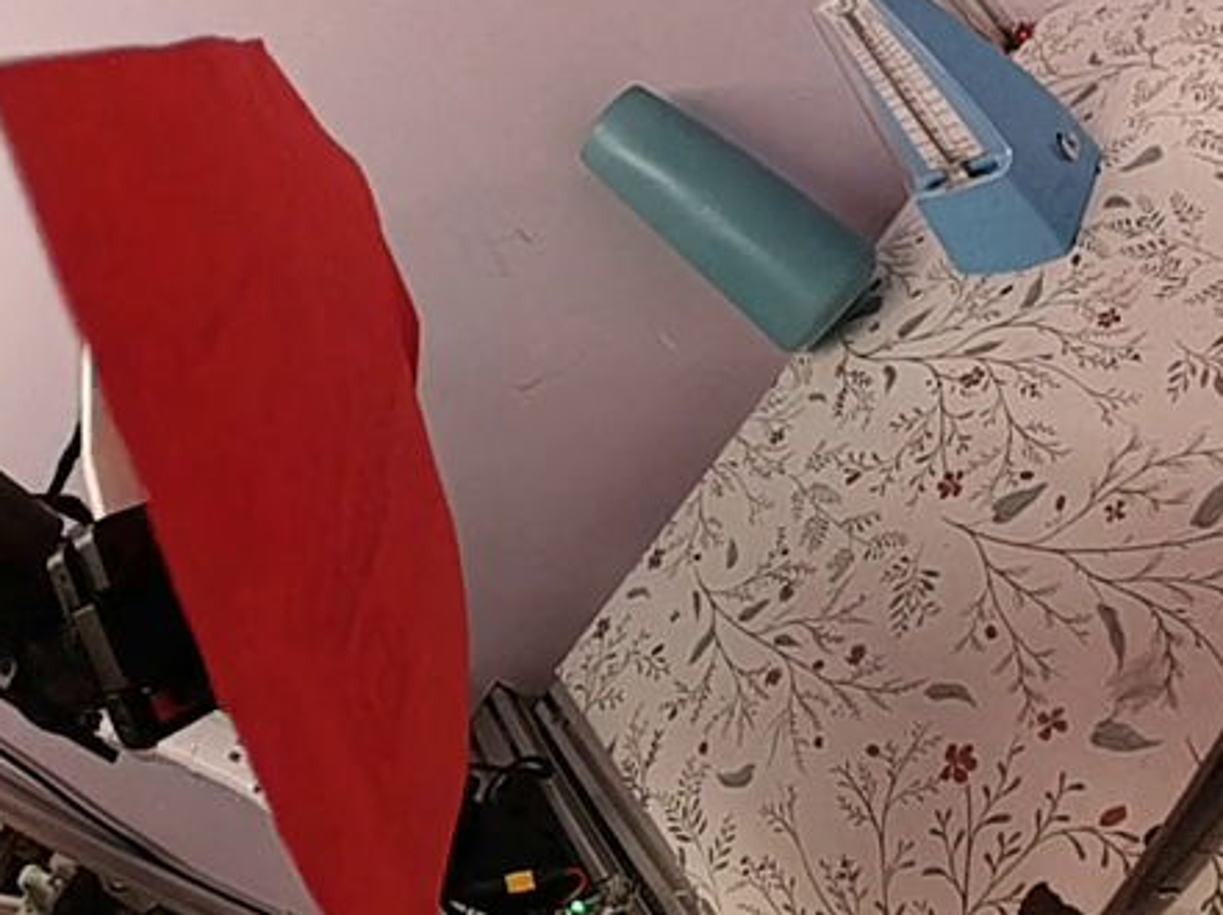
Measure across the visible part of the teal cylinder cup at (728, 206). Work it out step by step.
True size ≈ 8.3 cm
Edge pixels: (684, 255), (765, 168)
Size in pixels = √((765 - 684)² + (255 - 168)²) = 119 px
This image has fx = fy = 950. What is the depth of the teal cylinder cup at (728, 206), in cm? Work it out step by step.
Distance = focal length · true size / size in pixels = 950 · 8.3 / 119 = 66.3 cm
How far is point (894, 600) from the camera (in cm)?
47.1
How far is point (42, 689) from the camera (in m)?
0.308
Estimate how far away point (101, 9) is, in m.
0.519
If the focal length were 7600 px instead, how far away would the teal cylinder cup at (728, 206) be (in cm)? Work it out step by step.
Distance = focal length · true size / size in pixels = 7600 · 8.3 / 119 = 530.1 cm
